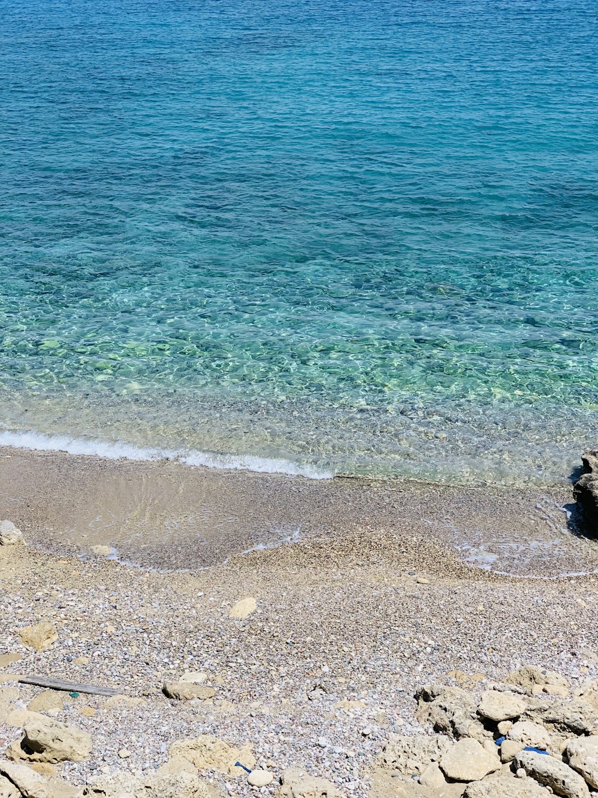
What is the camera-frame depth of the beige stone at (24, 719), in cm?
671.5
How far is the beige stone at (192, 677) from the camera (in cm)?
735.0
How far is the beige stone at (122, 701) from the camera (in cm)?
699.2
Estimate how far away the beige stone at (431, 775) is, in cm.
598.4
